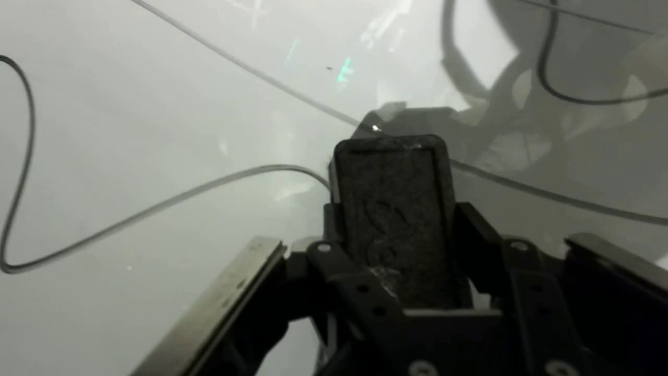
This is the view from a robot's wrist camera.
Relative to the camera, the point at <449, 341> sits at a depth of 8.7 cm.
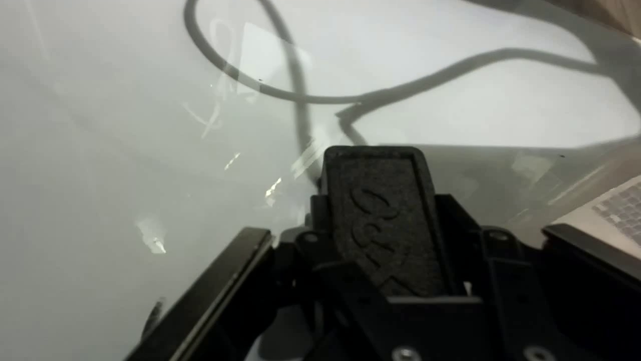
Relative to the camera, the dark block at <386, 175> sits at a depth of 16.7 cm.
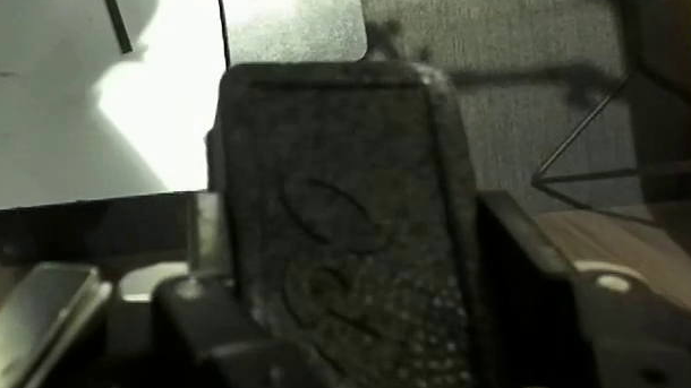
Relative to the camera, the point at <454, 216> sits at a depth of 16.3 cm.
